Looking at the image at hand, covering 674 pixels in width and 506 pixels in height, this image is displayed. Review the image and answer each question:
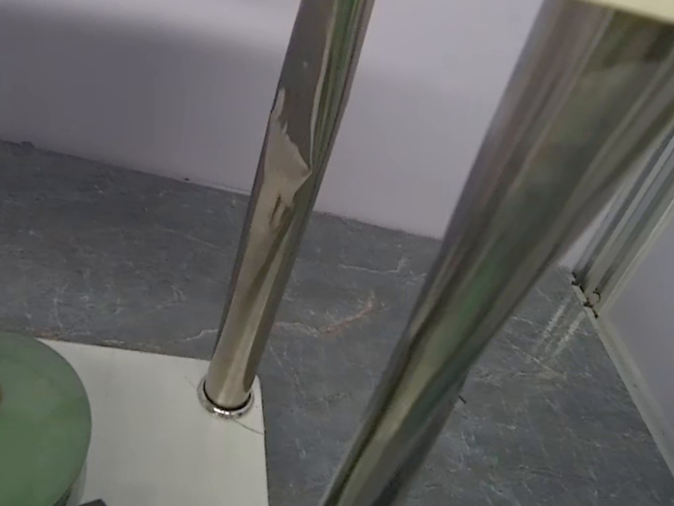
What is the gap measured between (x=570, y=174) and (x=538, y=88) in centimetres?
1.3

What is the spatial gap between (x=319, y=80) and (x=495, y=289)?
167 millimetres

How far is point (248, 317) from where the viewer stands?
333 millimetres

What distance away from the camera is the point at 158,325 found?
1.574 ft

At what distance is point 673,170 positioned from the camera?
0.66 meters

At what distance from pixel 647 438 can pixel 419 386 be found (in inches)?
20.33

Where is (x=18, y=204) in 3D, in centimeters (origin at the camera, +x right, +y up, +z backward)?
(-26.6, 3.8, -52.1)

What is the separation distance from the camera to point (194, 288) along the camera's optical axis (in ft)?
1.72

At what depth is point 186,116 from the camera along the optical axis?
59.4 cm

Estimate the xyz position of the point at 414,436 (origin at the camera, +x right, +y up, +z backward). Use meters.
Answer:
(0.014, -0.032, -0.132)

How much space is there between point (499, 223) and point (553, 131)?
1.6cm

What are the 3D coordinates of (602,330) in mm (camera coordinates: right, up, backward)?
(246, -65, -674)

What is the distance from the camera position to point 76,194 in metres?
0.56

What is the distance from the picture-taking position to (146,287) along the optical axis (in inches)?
19.87

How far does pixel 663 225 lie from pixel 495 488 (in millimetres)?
334

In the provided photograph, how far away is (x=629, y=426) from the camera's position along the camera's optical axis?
0.58m

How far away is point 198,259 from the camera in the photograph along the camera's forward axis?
54.9cm
